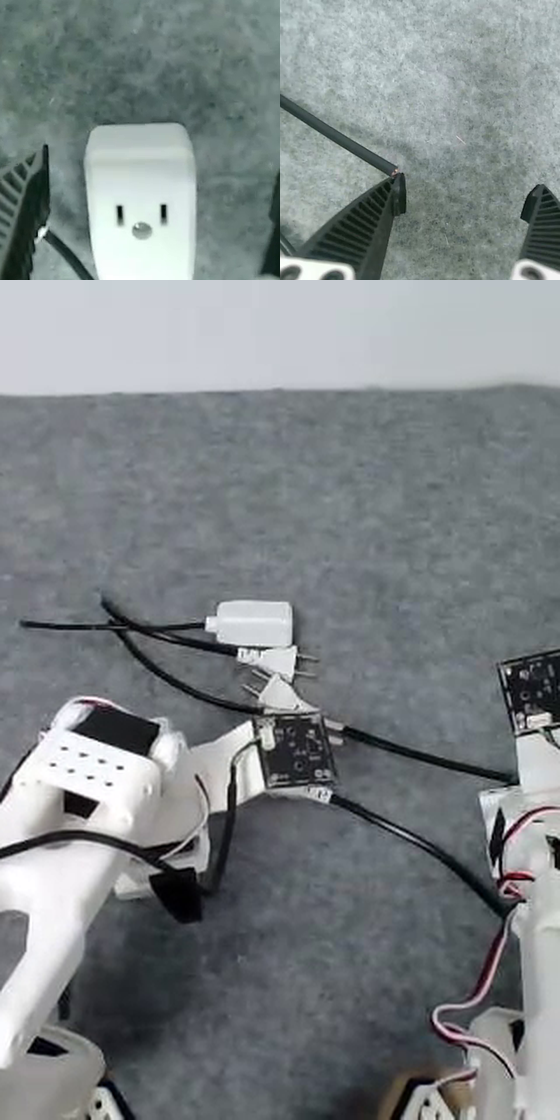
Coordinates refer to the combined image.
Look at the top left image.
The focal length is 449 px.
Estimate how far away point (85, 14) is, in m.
0.121
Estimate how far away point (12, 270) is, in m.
0.087
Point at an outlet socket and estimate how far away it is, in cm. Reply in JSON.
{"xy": [139, 210], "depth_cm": 11.5}
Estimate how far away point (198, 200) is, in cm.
13.8
